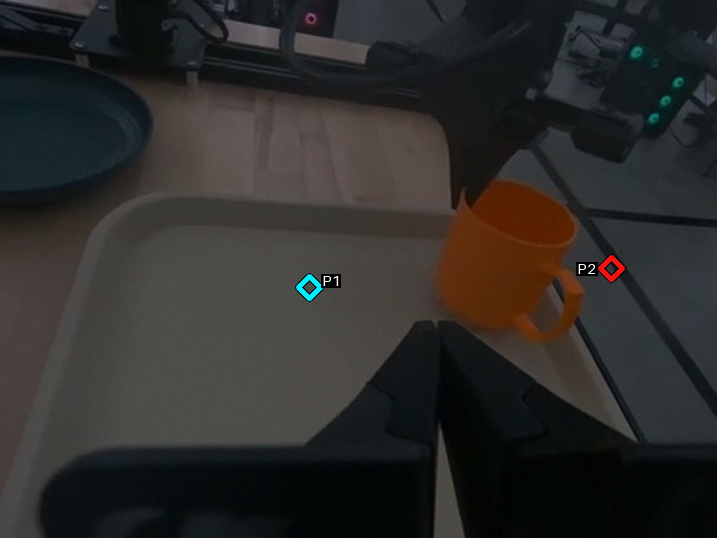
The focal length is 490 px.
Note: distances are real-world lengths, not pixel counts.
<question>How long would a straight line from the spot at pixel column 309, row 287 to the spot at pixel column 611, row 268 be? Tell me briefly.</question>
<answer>roughly 1927 millimeters</answer>
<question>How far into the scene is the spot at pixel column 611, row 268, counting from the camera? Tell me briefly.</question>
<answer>Somewhere near 1959 millimeters.</answer>
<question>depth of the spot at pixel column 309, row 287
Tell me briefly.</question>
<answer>Around 374 millimeters.</answer>
